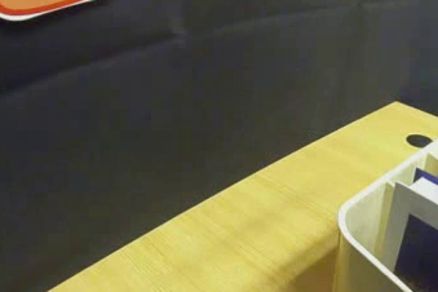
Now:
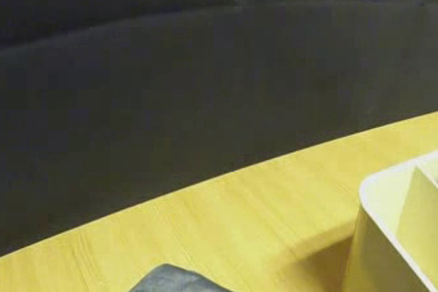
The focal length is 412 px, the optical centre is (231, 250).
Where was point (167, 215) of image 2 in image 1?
[137, 262]
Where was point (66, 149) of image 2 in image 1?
[25, 213]
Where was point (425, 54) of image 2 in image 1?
[366, 55]
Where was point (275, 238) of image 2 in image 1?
[251, 267]
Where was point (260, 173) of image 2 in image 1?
[223, 203]
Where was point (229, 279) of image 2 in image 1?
out of view
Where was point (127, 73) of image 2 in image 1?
[73, 126]
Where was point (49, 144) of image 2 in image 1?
[7, 211]
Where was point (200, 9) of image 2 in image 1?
[139, 47]
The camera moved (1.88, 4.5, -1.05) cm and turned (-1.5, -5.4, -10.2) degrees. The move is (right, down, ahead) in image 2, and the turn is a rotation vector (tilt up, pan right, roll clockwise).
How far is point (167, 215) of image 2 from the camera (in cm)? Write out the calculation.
Match in image 1: (137, 262)
Lens distortion: too large to triangulate
Depth ≈ 62.2 cm
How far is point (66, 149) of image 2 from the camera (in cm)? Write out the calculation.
Match in image 1: (25, 213)
Lens distortion: too large to triangulate
Depth ≈ 48.7 cm
